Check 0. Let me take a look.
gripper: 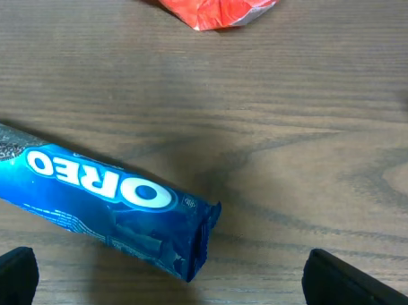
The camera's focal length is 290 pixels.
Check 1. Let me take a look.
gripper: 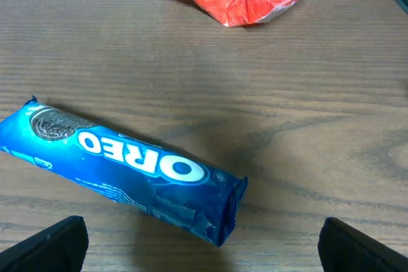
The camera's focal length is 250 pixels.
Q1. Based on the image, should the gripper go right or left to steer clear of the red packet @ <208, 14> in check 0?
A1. left

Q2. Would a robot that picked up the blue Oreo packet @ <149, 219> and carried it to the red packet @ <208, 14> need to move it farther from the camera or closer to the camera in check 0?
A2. farther

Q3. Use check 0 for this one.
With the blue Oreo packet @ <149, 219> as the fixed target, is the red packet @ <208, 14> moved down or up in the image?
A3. down

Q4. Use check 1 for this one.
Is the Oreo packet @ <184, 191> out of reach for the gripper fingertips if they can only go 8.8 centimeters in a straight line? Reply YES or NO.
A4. NO

